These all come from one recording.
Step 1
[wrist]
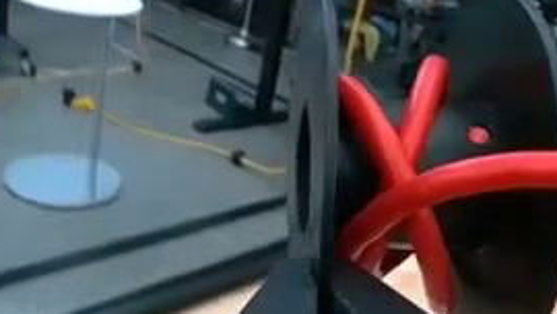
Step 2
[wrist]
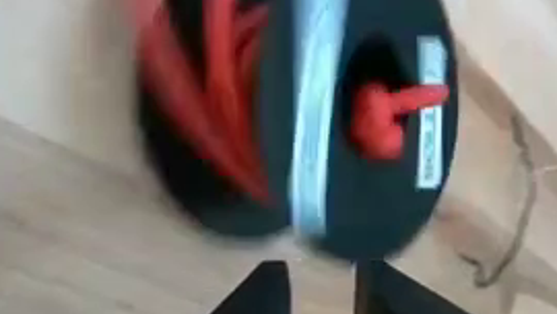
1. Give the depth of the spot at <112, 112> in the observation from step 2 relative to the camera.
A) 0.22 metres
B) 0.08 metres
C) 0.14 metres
C
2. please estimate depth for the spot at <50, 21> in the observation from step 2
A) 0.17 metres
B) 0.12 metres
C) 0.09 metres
B
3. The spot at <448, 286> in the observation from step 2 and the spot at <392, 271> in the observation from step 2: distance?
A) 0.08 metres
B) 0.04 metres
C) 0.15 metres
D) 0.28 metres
C
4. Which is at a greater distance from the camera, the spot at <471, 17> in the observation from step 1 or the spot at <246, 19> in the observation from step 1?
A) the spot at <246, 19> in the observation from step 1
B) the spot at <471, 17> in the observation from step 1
A
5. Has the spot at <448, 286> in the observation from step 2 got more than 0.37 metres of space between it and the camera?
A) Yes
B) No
B
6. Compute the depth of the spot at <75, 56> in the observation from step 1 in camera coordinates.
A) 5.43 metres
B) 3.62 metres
B
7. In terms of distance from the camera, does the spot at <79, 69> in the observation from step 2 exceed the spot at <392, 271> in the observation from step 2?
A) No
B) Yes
B
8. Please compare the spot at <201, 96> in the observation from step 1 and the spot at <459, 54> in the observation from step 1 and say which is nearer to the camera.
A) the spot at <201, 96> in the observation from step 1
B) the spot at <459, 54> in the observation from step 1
B
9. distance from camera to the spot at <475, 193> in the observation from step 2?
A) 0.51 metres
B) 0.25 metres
B
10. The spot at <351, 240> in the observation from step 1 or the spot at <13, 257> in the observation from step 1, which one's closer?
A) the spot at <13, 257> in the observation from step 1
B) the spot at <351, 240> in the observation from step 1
B
